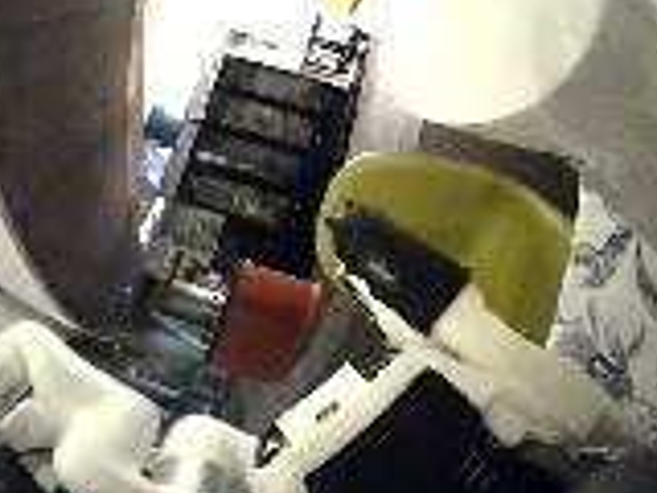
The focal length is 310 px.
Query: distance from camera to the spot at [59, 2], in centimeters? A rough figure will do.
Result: 90
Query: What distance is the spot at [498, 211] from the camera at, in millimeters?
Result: 741
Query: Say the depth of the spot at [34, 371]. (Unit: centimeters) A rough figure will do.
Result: 27
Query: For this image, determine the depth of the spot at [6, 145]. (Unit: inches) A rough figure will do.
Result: 41
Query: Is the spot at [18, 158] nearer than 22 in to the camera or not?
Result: Nope
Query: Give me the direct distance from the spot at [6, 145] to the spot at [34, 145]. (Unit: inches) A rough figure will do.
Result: 10
